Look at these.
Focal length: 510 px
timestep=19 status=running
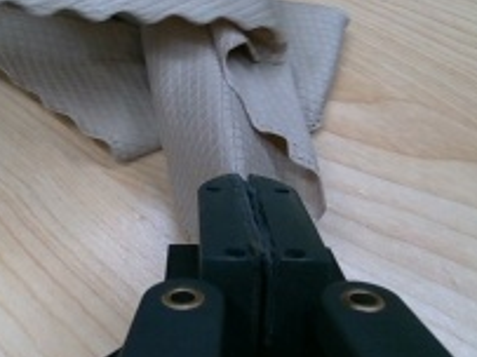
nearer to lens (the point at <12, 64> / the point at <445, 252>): the point at <445, 252>
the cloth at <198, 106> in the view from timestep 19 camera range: 12.7 cm
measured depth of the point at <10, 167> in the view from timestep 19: 15.7 cm
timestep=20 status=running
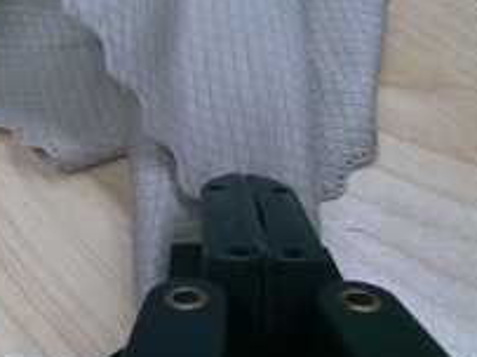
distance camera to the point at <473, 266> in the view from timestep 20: 11.5 cm
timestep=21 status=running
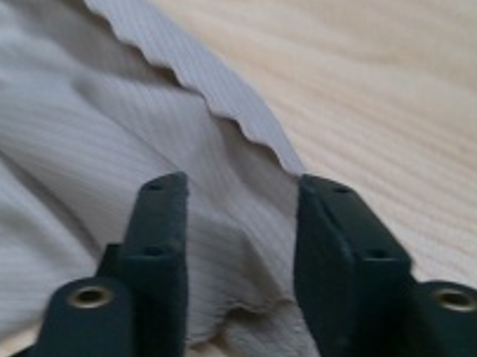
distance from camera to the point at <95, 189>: 13.6 cm
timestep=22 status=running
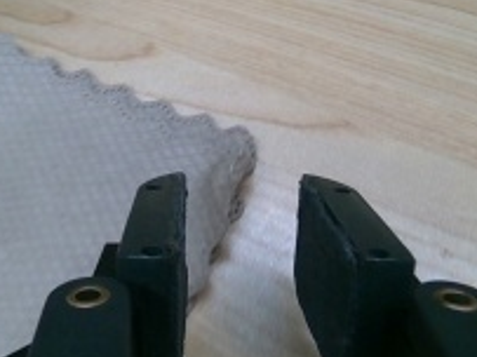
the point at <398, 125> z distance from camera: 14.5 cm
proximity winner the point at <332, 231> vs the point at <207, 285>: the point at <332, 231>
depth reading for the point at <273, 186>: 13.6 cm
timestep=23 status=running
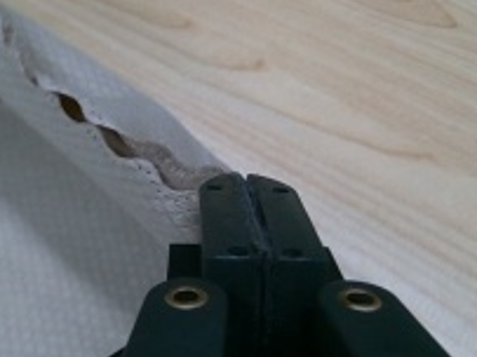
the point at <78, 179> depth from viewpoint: 15.7 cm
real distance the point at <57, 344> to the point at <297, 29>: 13.9 cm
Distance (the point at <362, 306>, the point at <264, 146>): 10.0 cm
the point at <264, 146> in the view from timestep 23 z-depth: 16.7 cm
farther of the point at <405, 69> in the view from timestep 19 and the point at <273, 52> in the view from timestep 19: the point at <405, 69> in the view from timestep 19
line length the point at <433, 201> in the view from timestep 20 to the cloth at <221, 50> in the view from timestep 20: 6.0 cm
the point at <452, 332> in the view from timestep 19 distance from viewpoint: 13.2 cm
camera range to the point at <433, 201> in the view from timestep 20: 12.3 cm
